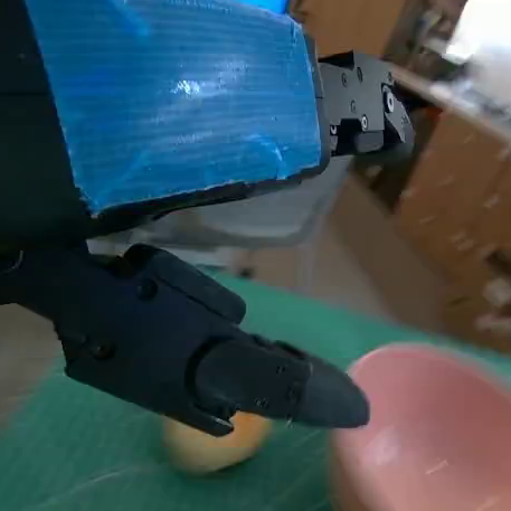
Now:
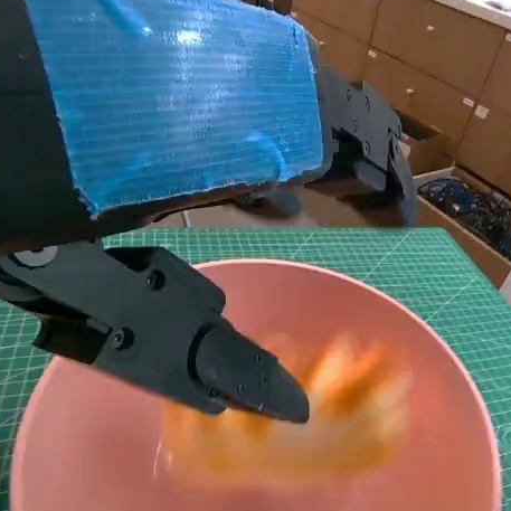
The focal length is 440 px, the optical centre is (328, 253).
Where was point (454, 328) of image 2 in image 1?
out of view
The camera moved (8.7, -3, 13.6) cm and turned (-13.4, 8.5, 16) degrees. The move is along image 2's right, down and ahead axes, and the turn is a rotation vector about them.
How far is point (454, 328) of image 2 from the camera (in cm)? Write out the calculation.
Same point in image 1: out of view, so can't triangulate
Depth ≈ 41.0 cm
